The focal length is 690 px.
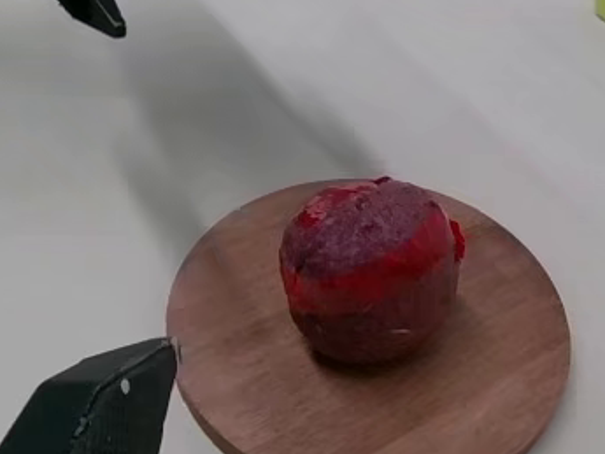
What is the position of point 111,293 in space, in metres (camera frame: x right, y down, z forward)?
(-0.075, 0.027, 0.273)

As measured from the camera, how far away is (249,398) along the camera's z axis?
0.226 metres

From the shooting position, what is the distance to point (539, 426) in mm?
220

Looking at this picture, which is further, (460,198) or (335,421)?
(460,198)

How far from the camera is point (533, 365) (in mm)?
237

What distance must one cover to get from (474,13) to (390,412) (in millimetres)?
325

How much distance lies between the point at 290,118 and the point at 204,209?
0.081m

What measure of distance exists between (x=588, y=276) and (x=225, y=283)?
0.156 metres

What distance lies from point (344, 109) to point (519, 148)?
0.094 metres

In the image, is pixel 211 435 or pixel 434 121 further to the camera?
pixel 434 121

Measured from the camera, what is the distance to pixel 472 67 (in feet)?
1.345

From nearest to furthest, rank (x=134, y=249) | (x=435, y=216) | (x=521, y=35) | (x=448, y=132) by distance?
(x=435, y=216), (x=134, y=249), (x=448, y=132), (x=521, y=35)

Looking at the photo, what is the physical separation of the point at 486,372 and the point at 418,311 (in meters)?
0.044

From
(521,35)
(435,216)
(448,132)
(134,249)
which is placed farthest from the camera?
(521,35)

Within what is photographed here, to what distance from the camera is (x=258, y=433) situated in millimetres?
215

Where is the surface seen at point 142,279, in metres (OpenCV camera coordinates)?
(-0.063, 0.021, 0.279)

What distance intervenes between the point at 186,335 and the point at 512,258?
13.3 cm

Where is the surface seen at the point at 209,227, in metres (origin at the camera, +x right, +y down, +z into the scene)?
(-0.040, 0.000, 0.302)

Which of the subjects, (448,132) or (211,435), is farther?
(448,132)

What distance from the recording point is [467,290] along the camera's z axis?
26.2 cm

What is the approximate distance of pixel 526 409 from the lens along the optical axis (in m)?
0.224

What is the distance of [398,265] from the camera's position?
20.6 centimetres

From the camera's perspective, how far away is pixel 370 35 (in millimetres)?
430
